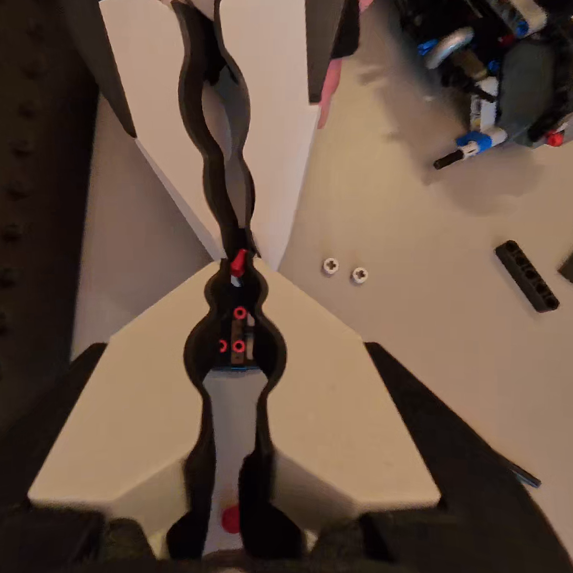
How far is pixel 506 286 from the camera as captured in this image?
0.751 ft

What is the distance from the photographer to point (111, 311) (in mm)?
202

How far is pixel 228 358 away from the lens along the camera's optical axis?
197 millimetres

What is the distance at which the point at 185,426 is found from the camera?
0.237ft

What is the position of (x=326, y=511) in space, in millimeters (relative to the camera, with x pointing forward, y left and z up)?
(66, -6, -36)

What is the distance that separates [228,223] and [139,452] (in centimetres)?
9.8

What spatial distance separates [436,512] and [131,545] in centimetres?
4.4

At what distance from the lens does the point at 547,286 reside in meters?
0.222

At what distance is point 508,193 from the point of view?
241 mm

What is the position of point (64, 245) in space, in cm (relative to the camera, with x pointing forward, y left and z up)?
(19.6, 11.1, 2.0)

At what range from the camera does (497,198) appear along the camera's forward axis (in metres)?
0.239

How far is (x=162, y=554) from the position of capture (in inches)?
7.08

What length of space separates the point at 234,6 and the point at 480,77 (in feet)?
0.489

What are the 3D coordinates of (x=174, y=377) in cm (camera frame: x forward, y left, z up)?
(8.2, 2.3, -1.9)

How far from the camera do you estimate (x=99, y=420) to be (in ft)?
0.233
